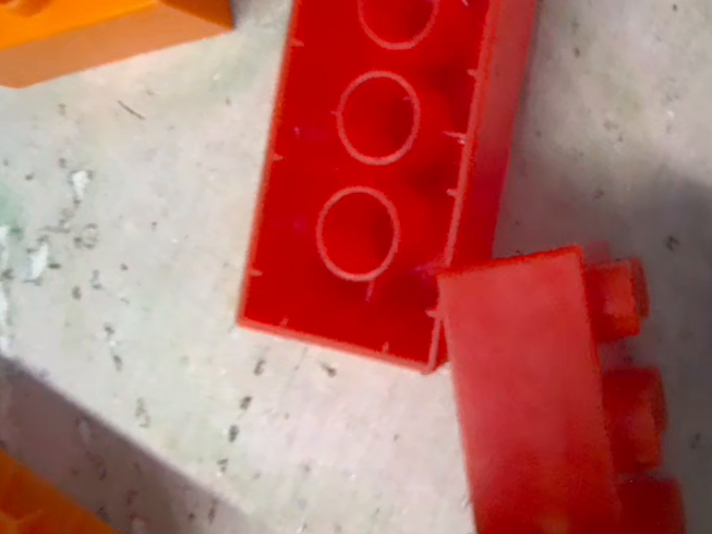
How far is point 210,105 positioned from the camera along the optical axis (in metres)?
0.15

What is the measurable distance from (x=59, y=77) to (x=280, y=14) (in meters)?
0.05

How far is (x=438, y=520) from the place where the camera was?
0.13 m

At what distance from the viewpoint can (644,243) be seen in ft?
0.37

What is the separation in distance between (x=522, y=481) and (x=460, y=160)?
0.04 meters

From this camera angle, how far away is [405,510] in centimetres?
13.5

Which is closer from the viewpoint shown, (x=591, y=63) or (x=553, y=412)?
(x=553, y=412)

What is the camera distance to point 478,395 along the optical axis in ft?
0.31

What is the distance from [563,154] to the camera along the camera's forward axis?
0.390ft

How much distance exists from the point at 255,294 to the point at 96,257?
0.05 meters

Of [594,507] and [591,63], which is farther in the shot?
[591,63]

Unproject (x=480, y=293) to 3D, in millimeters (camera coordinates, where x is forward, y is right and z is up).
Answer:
(93, 16, -3)

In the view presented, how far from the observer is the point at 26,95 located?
6.50 inches

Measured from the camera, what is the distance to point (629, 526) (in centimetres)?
9.2

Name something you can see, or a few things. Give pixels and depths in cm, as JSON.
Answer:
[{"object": "red brick", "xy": [544, 422], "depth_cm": 9.2}]

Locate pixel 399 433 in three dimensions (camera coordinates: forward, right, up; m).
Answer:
(0.135, 0.009, -0.027)

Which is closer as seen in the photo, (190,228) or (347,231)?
(347,231)

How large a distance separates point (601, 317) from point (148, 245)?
0.09m
